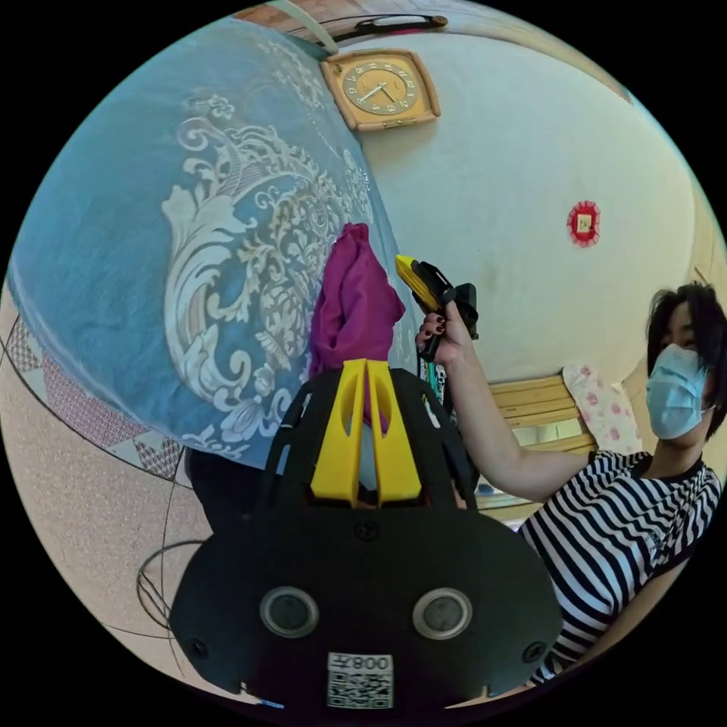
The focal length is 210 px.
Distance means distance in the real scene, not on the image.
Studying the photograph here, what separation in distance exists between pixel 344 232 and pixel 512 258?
96.4 centimetres

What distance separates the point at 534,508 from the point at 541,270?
159.1 centimetres

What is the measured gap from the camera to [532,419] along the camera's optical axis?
1.39m

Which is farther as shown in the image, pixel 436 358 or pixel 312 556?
pixel 436 358

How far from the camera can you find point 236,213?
11.3 cm

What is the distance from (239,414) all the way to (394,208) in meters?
0.95

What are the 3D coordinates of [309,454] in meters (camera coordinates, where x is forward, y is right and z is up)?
(0.072, -0.021, -0.031)

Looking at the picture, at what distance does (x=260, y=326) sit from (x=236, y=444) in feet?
0.28

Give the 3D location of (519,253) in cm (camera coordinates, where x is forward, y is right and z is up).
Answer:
(79.1, 75.1, 56.9)

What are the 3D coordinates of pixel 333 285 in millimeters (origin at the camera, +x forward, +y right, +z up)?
(246, -40, 102)

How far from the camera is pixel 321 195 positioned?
0.819 feet

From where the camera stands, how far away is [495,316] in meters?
1.15

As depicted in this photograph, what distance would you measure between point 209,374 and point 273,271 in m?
0.10

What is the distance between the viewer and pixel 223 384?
10.8cm

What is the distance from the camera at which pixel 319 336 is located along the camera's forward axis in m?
0.20

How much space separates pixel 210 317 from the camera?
10.0cm

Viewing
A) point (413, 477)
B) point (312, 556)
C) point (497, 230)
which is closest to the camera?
point (312, 556)

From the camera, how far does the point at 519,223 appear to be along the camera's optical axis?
2.197 ft

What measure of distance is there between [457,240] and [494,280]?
0.32 meters

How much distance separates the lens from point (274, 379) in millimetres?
146

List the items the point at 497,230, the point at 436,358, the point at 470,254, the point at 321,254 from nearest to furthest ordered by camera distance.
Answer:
the point at 321,254 < the point at 436,358 < the point at 497,230 < the point at 470,254

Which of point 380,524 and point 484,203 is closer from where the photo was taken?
point 380,524

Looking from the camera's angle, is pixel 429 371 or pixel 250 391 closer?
pixel 250 391
